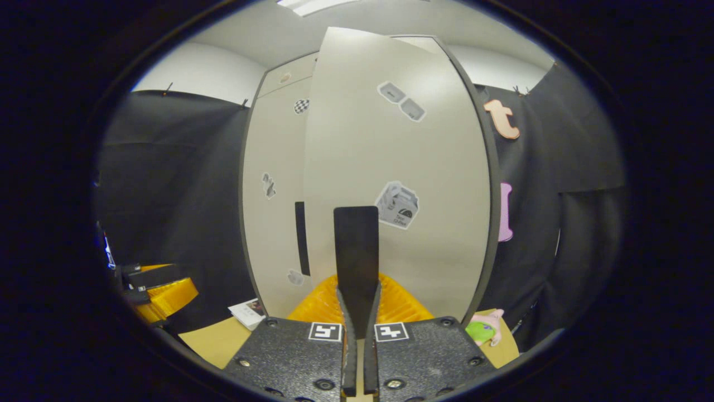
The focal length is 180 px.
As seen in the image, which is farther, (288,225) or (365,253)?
(288,225)

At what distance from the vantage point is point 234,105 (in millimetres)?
821

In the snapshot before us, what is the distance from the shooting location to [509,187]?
1.972 ft

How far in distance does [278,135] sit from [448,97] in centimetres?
33.5

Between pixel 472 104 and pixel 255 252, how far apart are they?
1.804 ft

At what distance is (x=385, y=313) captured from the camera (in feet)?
0.27

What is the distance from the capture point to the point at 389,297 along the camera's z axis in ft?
0.32

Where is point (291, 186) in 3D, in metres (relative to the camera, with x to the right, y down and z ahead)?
(-0.127, -0.040, 0.321)

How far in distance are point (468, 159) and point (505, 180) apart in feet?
2.24

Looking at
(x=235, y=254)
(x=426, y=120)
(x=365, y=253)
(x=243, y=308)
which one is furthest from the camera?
(x=235, y=254)

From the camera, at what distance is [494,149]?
0.20 meters

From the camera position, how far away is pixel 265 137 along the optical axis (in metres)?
0.34

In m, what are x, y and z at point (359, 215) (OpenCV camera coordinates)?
(0.001, 0.008, 0.116)

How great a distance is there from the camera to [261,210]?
35.0 centimetres

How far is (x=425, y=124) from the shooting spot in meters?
0.20

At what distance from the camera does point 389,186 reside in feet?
0.69

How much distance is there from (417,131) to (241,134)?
1.18m

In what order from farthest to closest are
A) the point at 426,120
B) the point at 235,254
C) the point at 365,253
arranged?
1. the point at 235,254
2. the point at 426,120
3. the point at 365,253

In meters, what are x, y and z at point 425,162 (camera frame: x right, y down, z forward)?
(0.083, -0.060, 0.204)

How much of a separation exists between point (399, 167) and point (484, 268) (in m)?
0.22

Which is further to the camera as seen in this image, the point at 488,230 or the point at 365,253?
the point at 488,230

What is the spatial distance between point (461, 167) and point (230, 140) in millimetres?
1229

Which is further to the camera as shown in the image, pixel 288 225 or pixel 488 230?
pixel 288 225
